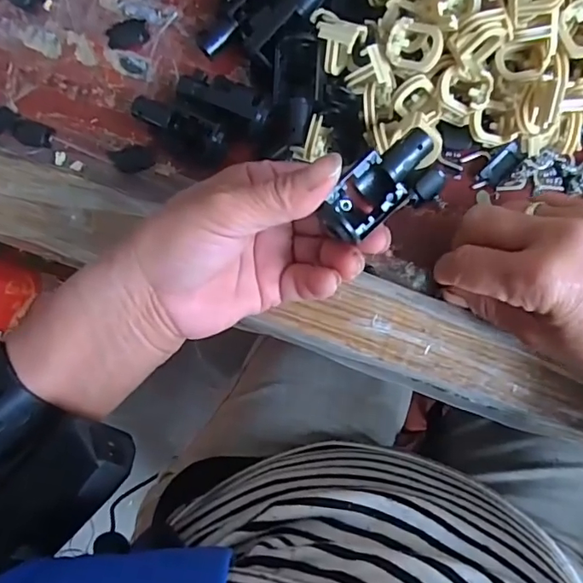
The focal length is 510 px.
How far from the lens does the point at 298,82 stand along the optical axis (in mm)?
274

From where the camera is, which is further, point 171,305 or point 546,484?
point 546,484

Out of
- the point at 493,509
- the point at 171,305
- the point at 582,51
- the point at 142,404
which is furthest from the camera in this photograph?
the point at 142,404

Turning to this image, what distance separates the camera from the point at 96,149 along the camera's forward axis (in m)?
0.293

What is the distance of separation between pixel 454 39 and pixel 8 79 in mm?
250

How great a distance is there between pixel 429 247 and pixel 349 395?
5.14 inches

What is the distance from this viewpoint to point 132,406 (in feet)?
2.719

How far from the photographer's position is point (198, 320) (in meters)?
0.226

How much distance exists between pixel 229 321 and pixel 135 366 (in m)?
0.046

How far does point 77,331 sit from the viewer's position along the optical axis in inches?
8.43

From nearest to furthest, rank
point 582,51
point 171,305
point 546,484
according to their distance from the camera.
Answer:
point 171,305 < point 582,51 < point 546,484

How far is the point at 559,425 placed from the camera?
257 mm

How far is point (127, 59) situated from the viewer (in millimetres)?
296

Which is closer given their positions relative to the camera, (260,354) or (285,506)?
(285,506)

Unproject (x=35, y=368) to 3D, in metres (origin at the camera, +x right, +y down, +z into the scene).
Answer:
(-0.106, 0.032, 0.211)

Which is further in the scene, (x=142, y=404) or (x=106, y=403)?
(x=142, y=404)

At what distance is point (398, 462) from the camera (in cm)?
32.0

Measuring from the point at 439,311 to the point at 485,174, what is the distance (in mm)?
79

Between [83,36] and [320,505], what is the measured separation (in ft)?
0.963

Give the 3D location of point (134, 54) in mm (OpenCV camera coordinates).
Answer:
(-91, -137, 295)

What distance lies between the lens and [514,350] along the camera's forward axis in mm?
261

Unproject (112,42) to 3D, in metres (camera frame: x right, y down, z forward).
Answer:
(-0.104, -0.144, 0.295)

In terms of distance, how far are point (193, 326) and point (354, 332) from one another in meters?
0.086
